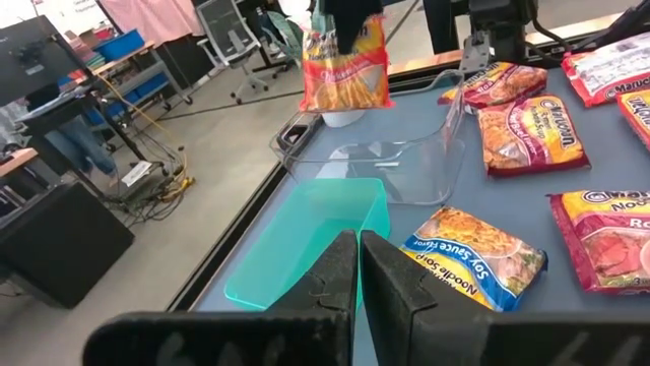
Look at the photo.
Q: If this photo were mirrored top-to-bottom, would the yellow-and-blue packet at (485, 263) appear on the left or right of the red-and-yellow noodle packet at (346, 77)? Answer in JSON.
A: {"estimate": "right"}
Q: If the wrist camera were rolled a full turn about its viewing axis before the shot, which side of the yellow-and-blue packet at (485, 263) would the red-and-yellow noodle packet at (346, 77) appear on, right or left? Answer in JSON.
A: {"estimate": "left"}
